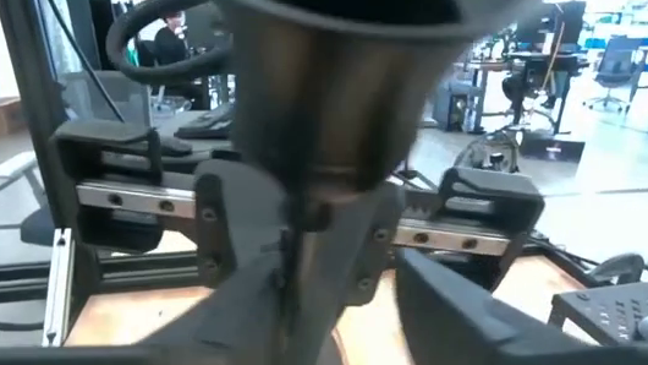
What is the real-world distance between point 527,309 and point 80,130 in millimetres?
575

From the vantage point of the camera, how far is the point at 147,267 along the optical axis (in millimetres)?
576

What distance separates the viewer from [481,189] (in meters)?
0.15

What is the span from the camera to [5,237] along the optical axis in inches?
89.46

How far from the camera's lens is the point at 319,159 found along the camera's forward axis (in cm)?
7.0

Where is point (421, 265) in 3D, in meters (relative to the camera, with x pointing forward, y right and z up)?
(0.094, 0.023, -0.019)

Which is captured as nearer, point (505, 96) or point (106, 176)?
point (106, 176)

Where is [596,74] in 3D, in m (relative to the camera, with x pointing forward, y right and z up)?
(4.787, 3.157, 1.254)

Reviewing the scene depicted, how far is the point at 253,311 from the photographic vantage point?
0.230 ft

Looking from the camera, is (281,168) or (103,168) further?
(103,168)

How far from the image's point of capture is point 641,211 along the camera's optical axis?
9.208ft

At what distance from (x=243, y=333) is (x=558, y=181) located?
12.354 feet

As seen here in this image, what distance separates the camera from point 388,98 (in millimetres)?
62

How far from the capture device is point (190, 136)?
3.490 ft

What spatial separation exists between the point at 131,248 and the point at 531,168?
12.901 feet

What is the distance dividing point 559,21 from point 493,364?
4590mm

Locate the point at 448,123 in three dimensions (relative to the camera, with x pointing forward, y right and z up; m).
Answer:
(4.746, 1.446, 0.691)

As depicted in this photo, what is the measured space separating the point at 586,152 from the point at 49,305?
4.61 meters

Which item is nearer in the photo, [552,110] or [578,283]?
[578,283]

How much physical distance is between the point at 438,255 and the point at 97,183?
0.469ft

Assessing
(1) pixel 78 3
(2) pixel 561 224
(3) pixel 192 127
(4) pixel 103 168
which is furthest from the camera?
(1) pixel 78 3

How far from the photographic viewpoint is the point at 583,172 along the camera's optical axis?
3.52m

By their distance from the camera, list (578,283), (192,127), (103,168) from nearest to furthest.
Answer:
(103,168)
(578,283)
(192,127)
